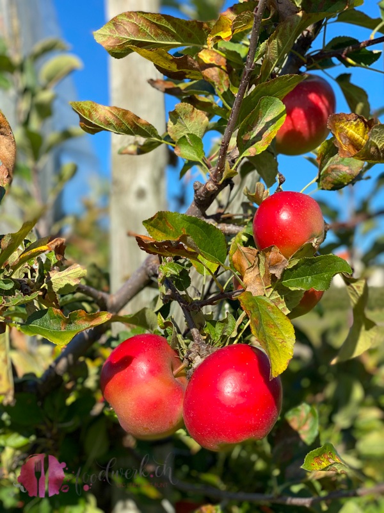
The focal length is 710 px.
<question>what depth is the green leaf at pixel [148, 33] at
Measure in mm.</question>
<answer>Roughly 501 millimeters.</answer>
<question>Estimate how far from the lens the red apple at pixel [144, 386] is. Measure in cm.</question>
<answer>It's roughly 49.9 centimeters from the lens.</answer>
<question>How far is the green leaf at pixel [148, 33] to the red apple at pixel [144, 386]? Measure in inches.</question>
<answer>The distance is about 9.8 inches.</answer>
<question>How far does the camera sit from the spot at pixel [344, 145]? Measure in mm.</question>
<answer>That's 490 millimeters.</answer>
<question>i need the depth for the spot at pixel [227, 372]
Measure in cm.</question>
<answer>The depth is 46.1 centimeters.</answer>
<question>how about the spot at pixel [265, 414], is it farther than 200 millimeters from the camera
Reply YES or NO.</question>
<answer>YES</answer>
